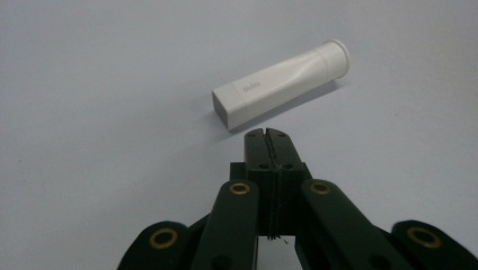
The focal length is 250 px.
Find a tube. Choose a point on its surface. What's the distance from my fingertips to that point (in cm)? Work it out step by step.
Where the fingertips would meet: at (260, 151), depth: about 11.4 cm
Tube: at (280, 82), depth: about 14.4 cm
Ahead = object depth - fingertip depth = 14.4 - 11.4 = 3.0 cm
Right of the fingertips: about 1.4 cm
Down from the fingertips: about -3.8 cm
Straight-line distance = sqrt(ahead^2 + right^2 + down^2) = sqrt(3.0^2 + 1.4^2 + (-3.8)^2) = 5.0 cm
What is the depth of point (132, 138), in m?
0.143
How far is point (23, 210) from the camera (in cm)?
11.9
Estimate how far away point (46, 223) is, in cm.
11.7
